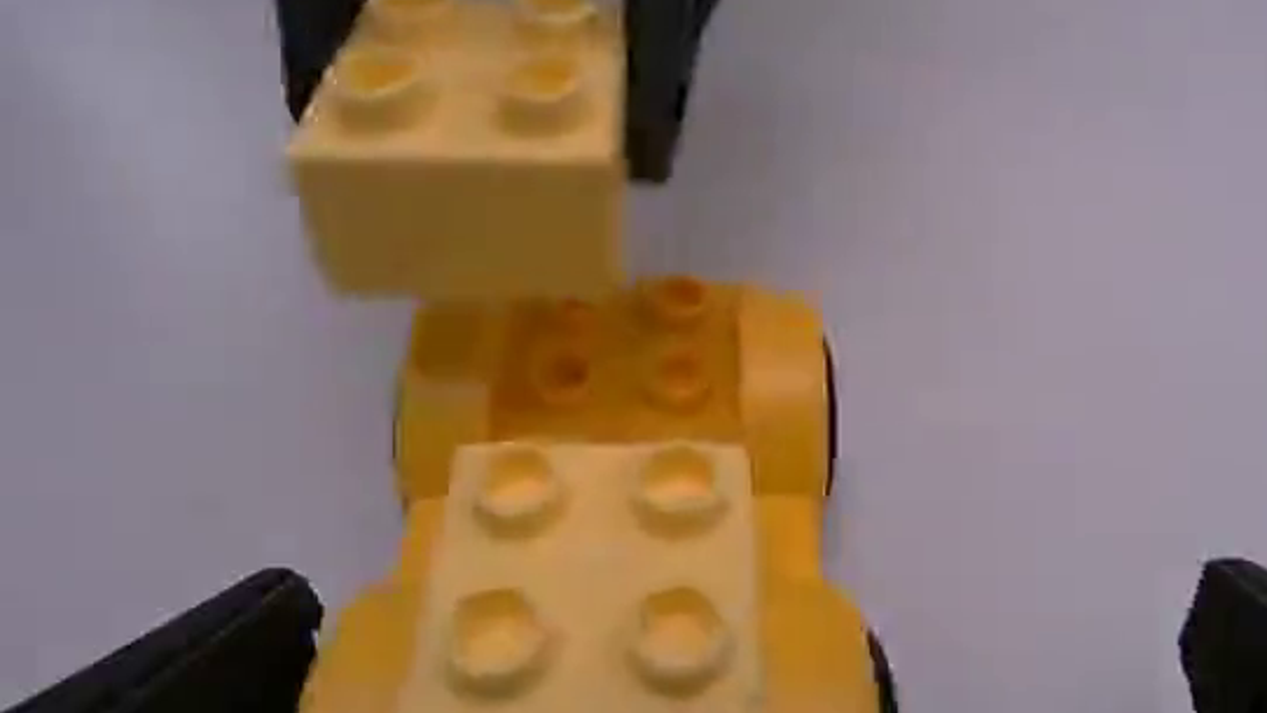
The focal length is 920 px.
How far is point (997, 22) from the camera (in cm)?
27.1
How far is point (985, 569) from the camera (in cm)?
13.6
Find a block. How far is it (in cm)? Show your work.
Location: (454, 153)
Edges: (293, 139), (620, 139)
Span in the image = 620 - 293 = 327 px
True span: about 3.2 cm
Distance from the camera = focal length * true span / span in the image = 920 * 3.2 / 327 = 9.0 cm
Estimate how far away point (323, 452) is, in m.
0.144
